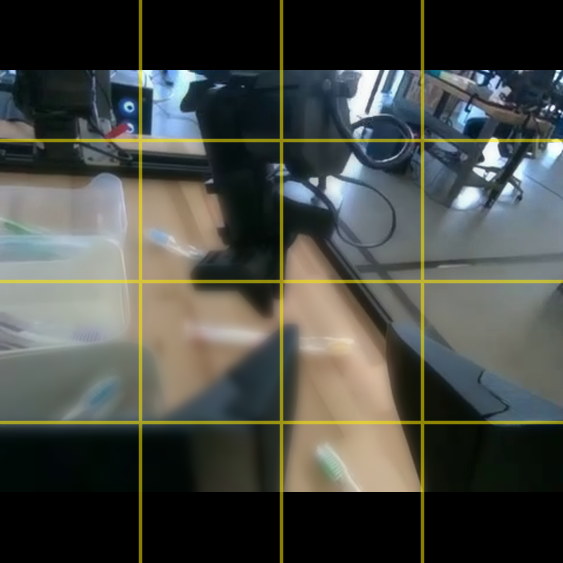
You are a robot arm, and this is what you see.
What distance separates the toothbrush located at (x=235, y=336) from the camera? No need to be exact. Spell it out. four hundred forty-three millimetres
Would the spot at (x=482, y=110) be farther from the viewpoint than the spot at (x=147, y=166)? yes
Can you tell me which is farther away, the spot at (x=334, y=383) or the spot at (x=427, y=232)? the spot at (x=427, y=232)
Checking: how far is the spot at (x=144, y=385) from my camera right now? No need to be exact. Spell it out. three hundred fifteen millimetres
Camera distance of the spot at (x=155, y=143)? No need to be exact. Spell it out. seven hundred fifty-eight millimetres
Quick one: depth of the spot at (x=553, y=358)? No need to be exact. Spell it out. one thousand nine hundred forty-nine millimetres
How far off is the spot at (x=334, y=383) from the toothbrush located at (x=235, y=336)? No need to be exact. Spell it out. one hundred twenty-four millimetres
